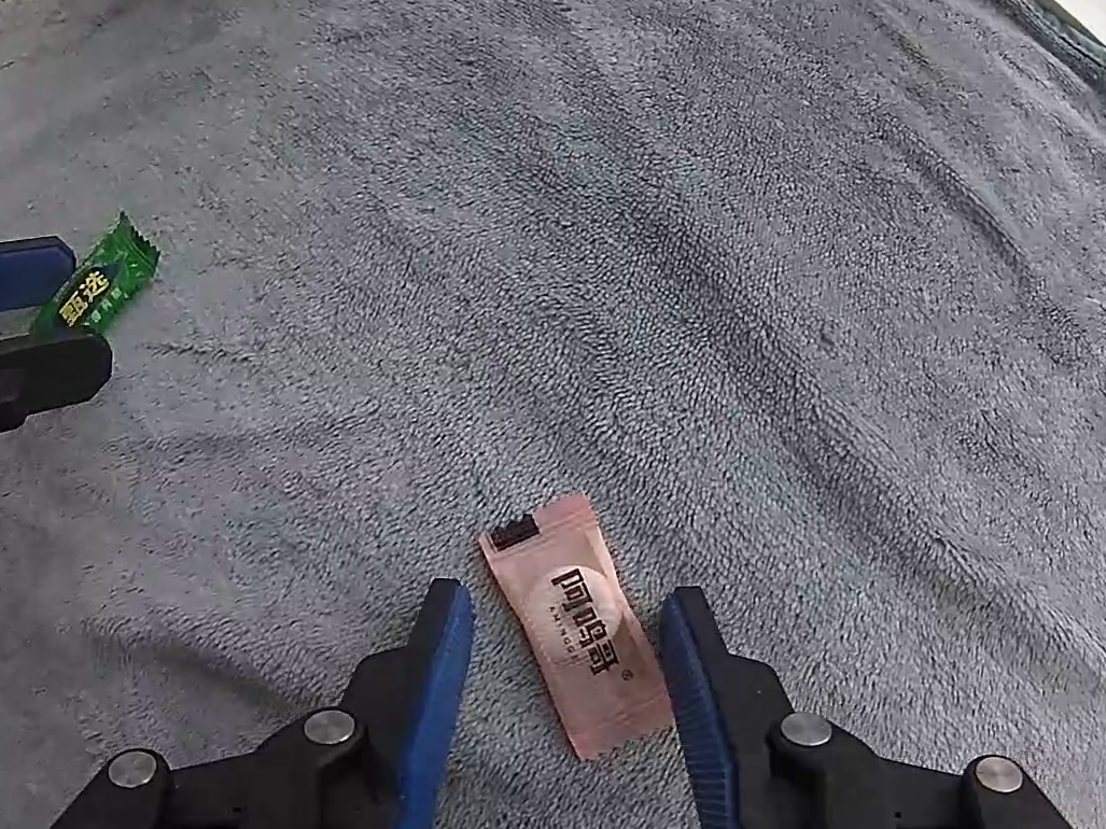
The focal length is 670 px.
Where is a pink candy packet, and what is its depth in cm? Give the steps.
Location: (551, 563)
Edges: (532, 648), (629, 605)
Apparent size = sqrt((629 - 532)^2 + (648 - 605)^2) = 106 px
True size: about 2.0 cm
Depth = focal length * true size / apparent size = 670 * 2.0 / 106 = 12.6 cm
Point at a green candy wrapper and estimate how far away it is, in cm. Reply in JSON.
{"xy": [121, 262], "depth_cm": 13.7}
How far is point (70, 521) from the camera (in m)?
0.127
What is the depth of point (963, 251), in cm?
14.3
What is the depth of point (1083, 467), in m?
0.132
